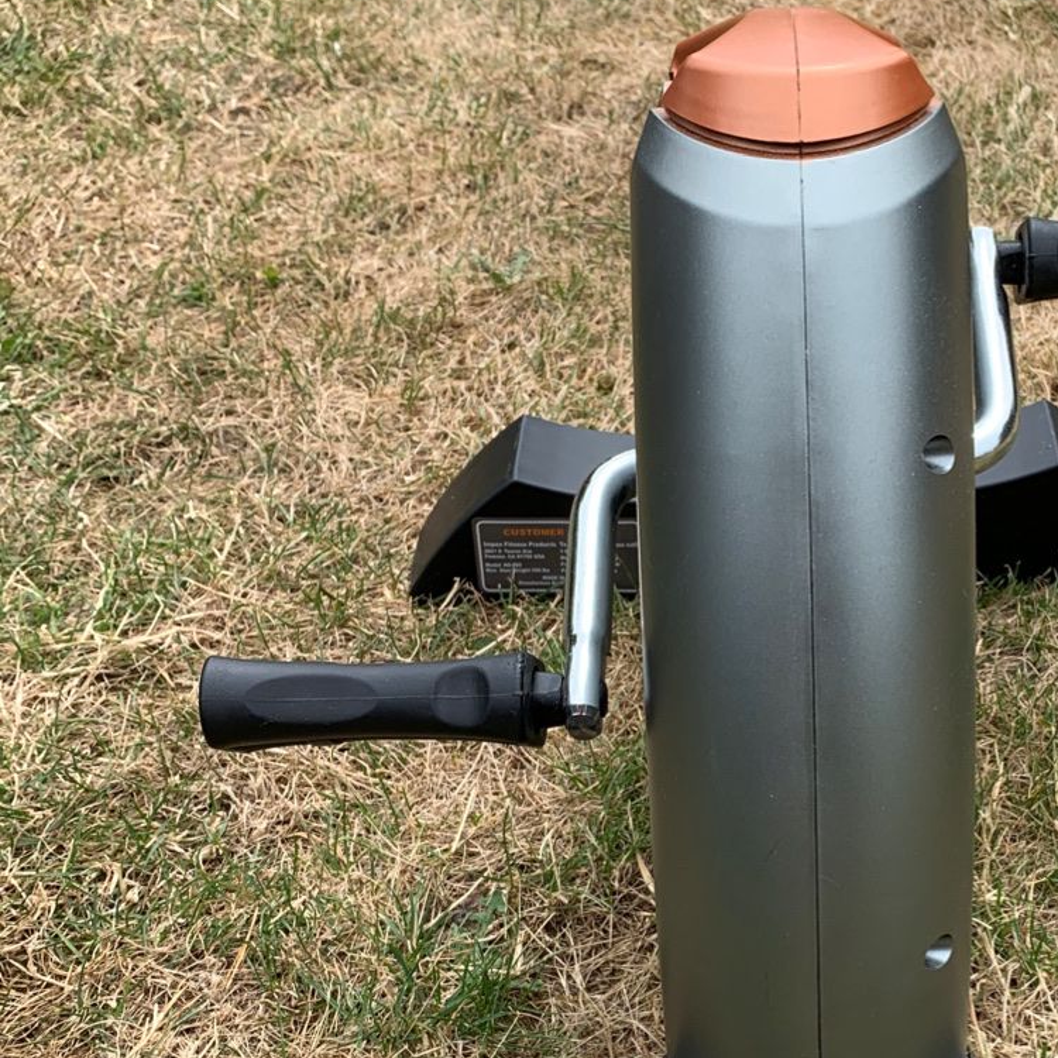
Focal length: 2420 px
### what is distance of the gray metal body to the camera
Give it in centimeters. Leave out the unit.
89.9

